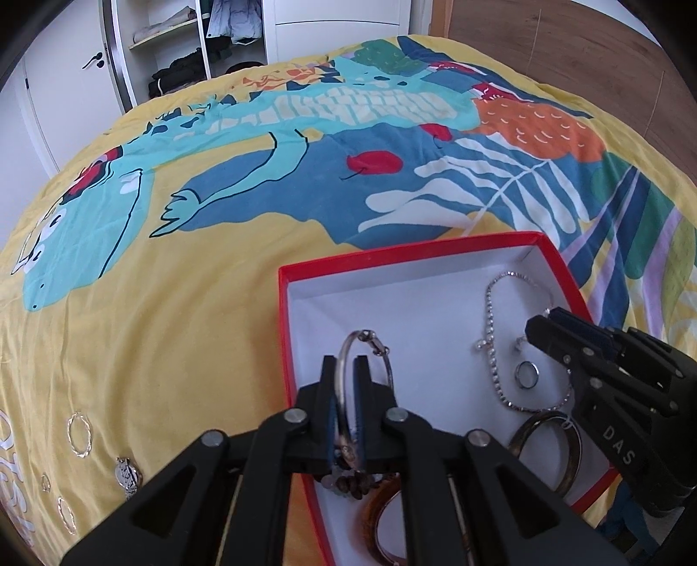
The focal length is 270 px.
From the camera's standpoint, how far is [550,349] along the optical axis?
115 millimetres

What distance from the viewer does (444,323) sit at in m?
0.17

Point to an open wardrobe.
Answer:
[196, 52]

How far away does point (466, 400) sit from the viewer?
0.14 metres

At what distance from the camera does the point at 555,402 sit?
0.451 ft

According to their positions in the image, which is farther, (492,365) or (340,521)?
(492,365)

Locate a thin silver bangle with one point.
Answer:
(349, 348)

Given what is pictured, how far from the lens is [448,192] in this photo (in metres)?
0.22

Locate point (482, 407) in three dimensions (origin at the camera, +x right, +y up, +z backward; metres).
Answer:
(0.087, -0.072, -0.142)

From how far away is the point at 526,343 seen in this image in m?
0.16

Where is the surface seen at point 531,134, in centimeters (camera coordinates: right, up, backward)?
(30.3, 25.9, -29.8)

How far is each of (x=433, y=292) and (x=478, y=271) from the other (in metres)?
0.05

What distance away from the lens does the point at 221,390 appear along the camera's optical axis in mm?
145

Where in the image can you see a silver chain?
[489,344]

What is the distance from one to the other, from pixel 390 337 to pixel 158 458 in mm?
179

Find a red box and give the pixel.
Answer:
(283, 314)

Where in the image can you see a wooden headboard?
[566,57]

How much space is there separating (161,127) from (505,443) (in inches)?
27.43

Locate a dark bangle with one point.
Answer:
[575,453]

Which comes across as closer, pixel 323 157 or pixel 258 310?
pixel 258 310

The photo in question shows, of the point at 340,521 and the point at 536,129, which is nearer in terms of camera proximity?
the point at 340,521

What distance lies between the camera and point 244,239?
20.5cm

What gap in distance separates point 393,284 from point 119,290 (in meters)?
0.24
